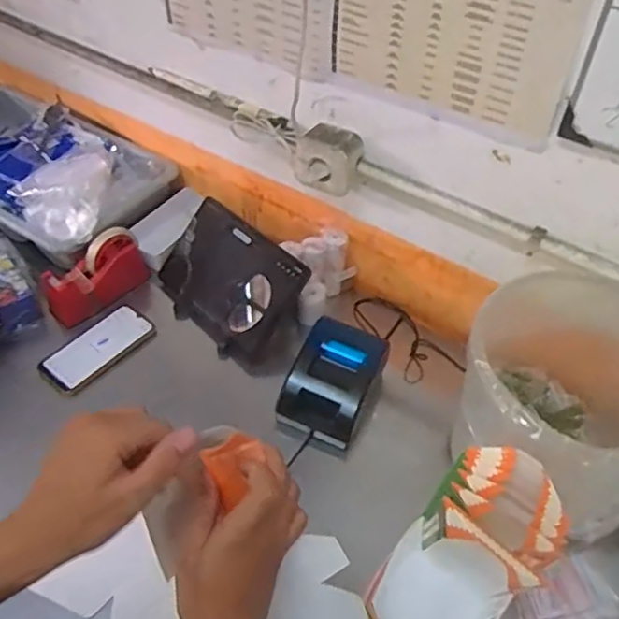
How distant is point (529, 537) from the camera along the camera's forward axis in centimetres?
52.1

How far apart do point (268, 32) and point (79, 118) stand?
1.787 feet

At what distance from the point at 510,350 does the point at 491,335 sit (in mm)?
37

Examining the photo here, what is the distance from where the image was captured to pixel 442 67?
2.394 feet

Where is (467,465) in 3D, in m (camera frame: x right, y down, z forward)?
(0.146, 0.144, 0.573)

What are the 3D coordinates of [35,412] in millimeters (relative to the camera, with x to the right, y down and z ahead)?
(-401, 152, 911)

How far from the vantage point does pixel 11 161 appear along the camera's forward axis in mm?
1113

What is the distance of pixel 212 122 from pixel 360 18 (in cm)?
34.0

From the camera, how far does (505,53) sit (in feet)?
2.227

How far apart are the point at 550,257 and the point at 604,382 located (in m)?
0.188

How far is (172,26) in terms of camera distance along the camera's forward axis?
93.6cm

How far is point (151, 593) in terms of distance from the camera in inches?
28.42

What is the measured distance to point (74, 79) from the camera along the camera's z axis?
1197mm

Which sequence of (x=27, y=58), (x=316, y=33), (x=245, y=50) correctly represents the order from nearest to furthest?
(x=316, y=33) < (x=245, y=50) < (x=27, y=58)

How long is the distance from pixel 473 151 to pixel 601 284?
0.747 ft

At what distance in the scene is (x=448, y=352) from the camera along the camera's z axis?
1.003 meters

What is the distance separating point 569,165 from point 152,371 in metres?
0.666

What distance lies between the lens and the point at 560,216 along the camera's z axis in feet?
2.490

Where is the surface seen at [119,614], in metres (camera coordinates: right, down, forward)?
(-0.217, 0.348, 0.708)

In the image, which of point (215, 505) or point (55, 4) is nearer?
point (215, 505)

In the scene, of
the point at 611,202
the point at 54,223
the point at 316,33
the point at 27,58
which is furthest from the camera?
the point at 27,58

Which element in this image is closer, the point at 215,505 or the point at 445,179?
the point at 215,505

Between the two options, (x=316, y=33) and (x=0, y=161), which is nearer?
(x=316, y=33)
